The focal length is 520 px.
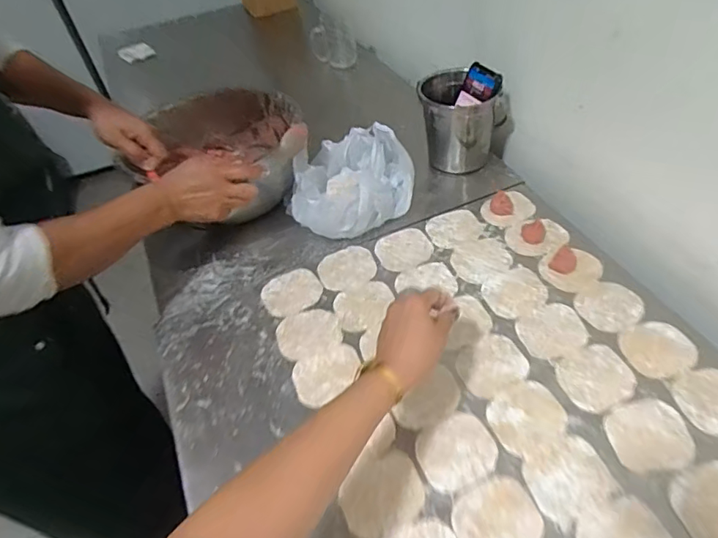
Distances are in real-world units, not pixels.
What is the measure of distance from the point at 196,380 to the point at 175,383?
30 mm

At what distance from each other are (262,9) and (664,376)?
4.450ft

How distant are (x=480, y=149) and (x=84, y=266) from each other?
610mm

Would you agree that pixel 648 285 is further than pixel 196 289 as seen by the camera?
No

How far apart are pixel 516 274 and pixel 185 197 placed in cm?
45.9

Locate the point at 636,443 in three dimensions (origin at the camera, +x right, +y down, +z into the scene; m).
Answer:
(0.290, 0.183, 0.520)

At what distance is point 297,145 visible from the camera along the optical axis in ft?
2.505

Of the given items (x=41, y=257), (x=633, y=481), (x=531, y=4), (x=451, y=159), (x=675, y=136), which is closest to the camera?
(x=633, y=481)

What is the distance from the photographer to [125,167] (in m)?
0.791

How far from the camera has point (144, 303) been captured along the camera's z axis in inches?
35.56

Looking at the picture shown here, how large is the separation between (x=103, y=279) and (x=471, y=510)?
0.631 meters

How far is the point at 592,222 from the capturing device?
28.89 inches

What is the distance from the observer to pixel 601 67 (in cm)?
69.5

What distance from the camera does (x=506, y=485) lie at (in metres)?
0.509

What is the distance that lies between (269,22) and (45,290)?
117.0cm

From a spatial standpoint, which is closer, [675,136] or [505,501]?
[505,501]

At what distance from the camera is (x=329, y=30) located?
120.5 centimetres

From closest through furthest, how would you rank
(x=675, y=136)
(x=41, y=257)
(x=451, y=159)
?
(x=41, y=257) → (x=675, y=136) → (x=451, y=159)

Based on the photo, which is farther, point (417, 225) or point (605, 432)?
point (417, 225)

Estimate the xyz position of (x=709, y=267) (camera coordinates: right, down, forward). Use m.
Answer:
(0.428, -0.002, 0.604)

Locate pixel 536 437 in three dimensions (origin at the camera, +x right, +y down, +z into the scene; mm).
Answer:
(191, 181, 542)

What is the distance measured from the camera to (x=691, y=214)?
24.43 inches

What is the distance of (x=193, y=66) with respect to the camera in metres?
1.470
